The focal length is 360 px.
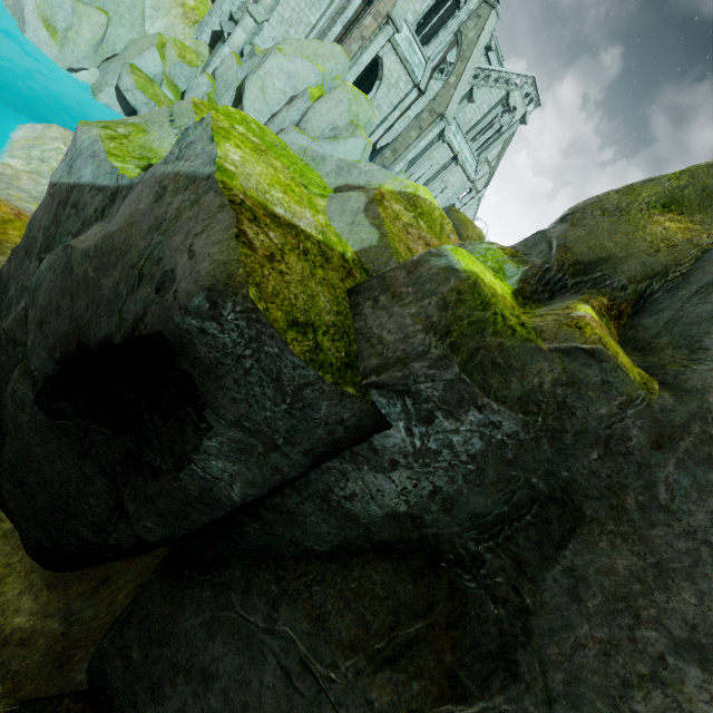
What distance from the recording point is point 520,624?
181cm

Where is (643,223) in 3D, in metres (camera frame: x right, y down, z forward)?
(2.02, -0.94, 2.51)

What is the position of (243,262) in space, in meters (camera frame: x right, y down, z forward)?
(-0.48, -0.40, 1.52)

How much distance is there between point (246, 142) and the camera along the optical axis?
221 centimetres

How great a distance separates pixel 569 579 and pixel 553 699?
0.50 meters

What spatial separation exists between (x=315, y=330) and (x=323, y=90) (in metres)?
21.1

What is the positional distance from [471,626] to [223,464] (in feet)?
5.49

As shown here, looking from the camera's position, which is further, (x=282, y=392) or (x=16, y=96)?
(x=16, y=96)

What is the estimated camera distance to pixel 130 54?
18375mm

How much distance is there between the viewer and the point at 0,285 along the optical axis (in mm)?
4195

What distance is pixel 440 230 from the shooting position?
5.41 meters

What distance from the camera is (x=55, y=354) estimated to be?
2346 mm

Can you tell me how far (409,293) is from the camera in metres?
2.04

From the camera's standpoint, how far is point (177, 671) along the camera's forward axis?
2.76 meters

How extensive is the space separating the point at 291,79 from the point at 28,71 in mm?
12410

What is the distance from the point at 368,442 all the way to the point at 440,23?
111 feet

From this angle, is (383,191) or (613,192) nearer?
(613,192)

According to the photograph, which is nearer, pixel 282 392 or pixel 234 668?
pixel 282 392

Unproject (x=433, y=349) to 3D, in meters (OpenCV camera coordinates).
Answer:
(0.38, -0.04, 1.76)

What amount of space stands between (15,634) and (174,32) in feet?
93.7

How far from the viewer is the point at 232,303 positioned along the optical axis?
4.99ft

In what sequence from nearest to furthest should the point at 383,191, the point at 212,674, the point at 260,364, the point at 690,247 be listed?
the point at 260,364, the point at 690,247, the point at 212,674, the point at 383,191

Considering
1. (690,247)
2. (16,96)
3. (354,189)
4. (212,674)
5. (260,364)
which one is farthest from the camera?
(16,96)
